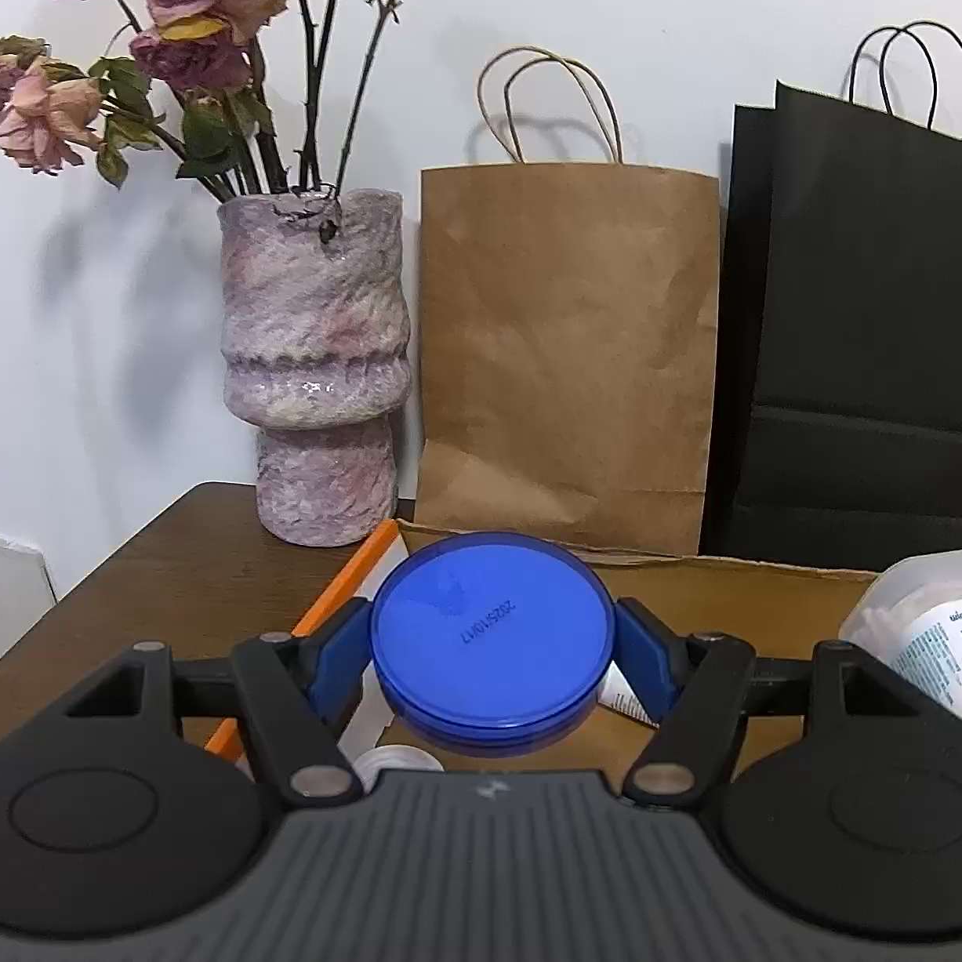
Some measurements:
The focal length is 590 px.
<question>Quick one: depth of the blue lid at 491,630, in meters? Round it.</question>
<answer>0.14 m from the camera.</answer>
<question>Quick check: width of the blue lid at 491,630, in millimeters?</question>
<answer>Something like 60 mm.</answer>
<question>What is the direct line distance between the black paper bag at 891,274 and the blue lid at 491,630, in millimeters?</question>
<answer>~321 mm</answer>
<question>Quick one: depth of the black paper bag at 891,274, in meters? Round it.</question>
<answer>It's 0.28 m away.</answer>
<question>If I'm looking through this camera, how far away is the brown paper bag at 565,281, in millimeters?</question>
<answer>Close to 362 mm.</answer>
